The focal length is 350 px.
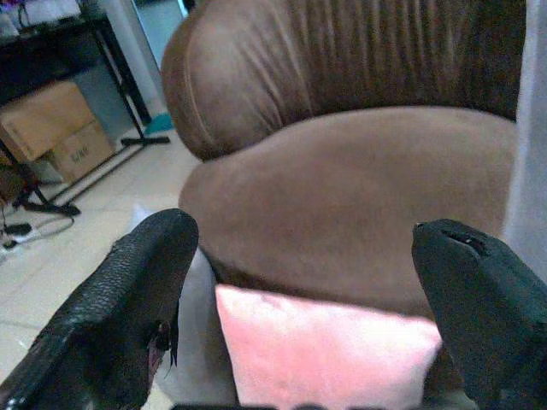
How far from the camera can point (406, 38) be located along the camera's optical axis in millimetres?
704

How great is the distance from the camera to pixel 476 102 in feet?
2.24

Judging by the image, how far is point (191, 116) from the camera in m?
0.70

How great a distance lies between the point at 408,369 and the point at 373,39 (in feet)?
2.11

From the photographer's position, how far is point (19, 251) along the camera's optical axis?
135.9cm

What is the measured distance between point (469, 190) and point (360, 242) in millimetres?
162

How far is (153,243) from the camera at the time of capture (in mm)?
76

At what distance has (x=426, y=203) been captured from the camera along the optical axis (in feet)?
1.48

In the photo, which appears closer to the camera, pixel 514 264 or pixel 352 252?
pixel 514 264

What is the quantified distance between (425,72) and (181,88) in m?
0.49

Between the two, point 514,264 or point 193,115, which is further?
point 193,115

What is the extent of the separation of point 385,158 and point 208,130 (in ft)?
1.19

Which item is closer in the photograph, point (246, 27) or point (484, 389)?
point (484, 389)

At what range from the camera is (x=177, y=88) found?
2.246 feet

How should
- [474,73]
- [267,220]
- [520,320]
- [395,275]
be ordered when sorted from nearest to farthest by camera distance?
[520,320], [395,275], [267,220], [474,73]

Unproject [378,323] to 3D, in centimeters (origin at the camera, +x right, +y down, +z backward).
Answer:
(11.1, 12.8, -38.1)

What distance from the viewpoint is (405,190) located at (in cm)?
47.6

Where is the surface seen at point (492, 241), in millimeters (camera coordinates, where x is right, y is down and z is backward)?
(48, 8, -77)

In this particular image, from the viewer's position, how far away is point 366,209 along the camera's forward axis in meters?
0.47

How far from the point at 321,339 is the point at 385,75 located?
59.0 cm

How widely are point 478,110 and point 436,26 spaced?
0.18 m

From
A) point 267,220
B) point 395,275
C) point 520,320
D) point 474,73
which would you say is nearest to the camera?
point 520,320

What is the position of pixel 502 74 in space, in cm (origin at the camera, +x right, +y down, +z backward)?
(39.9, -23.3, -61.1)
